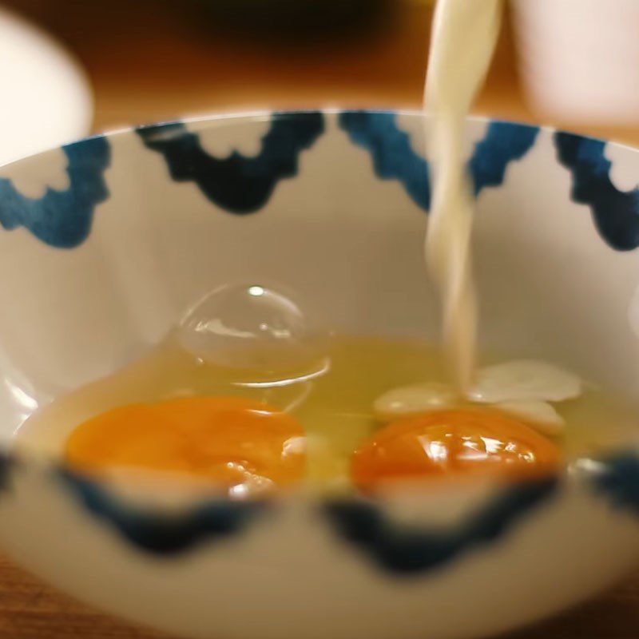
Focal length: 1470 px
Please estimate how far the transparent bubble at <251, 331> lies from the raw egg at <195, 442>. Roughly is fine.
5 cm
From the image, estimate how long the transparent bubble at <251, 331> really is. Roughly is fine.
3 cm
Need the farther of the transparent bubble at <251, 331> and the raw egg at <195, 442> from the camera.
the transparent bubble
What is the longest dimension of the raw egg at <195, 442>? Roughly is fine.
4 cm
